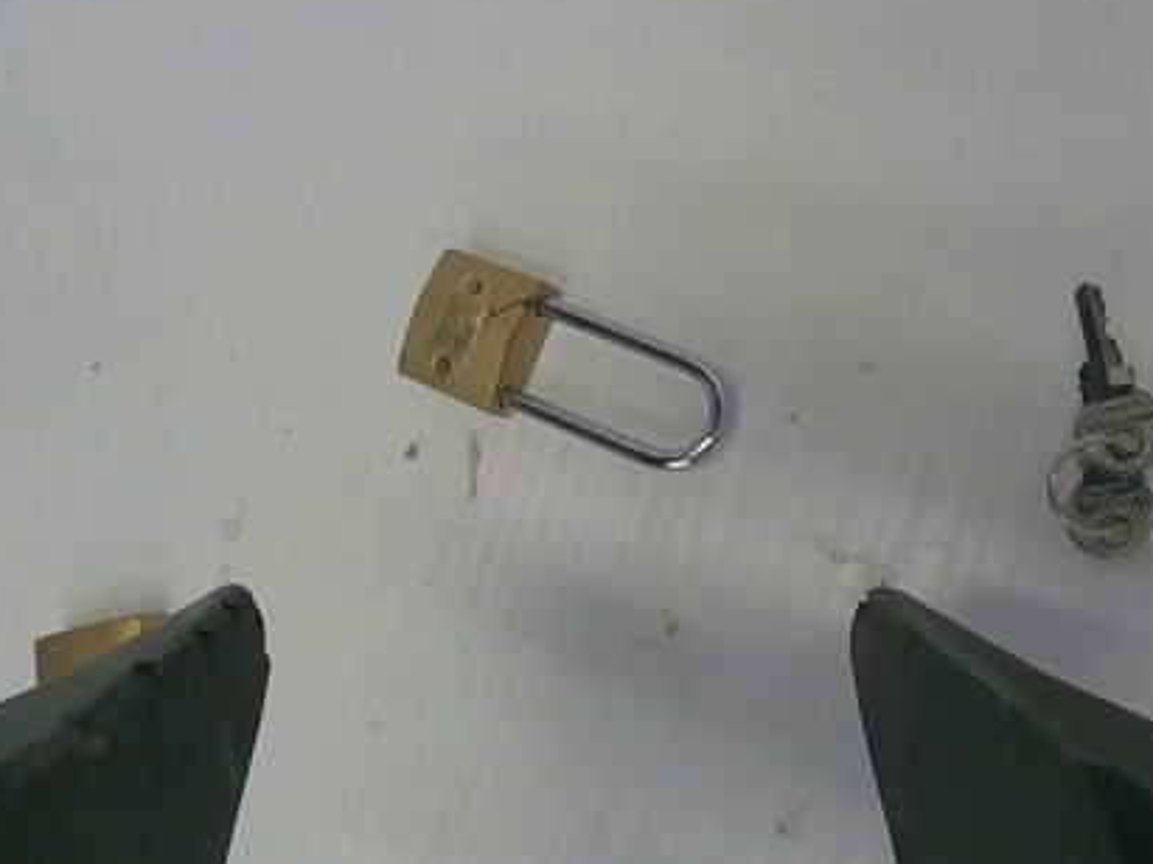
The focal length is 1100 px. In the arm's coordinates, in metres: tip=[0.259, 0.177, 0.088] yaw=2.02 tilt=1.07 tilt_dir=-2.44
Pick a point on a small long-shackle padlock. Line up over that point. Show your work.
Small long-shackle padlock: at (483, 332)
Going straight down, the gripper lands at: (717, 617)
Error right in the picture ~ -0.046 m
Error up in the picture ~ 0.059 m
Picture right, in the arm's axes = (cos(yaw), sin(yaw)) = (cos(2.02), sin(2.02)) = (-0.434, 0.901)
Picture up, in the arm's axes = (-sin(yaw), cos(yaw)) = (-0.901, -0.434)
Move = error right * picture right + error up * picture up = -0.046 * (-0.434, 0.901) + 0.059 * (-0.901, -0.434) = (-0.033, -0.067) m
Target = tip + move = (0.259, 0.177) + (-0.033, -0.067) = (0.226, 0.110) m
Distance to move = sqrt((-0.033)**2 + (-0.067)**2) = 0.075 m
Lined up before the move (within 0.02 m)? 0.075 >= 0.02, so no
